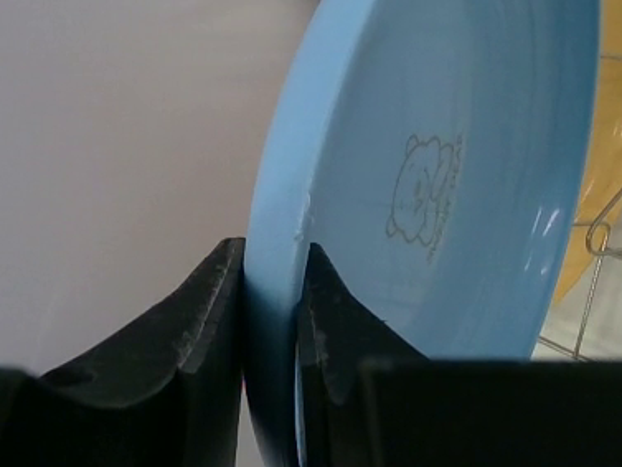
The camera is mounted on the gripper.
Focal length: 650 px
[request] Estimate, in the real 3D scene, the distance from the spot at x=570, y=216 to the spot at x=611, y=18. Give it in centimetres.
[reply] 9.8 centimetres
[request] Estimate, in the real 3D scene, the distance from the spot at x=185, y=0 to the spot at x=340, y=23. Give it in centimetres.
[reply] 31.5 centimetres
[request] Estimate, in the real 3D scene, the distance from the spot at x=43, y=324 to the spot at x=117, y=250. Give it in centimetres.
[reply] 5.1 centimetres
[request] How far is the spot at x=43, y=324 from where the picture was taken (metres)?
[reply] 0.291 metres
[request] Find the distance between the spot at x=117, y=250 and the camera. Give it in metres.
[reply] 0.323 metres
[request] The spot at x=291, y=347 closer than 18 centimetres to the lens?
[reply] Yes
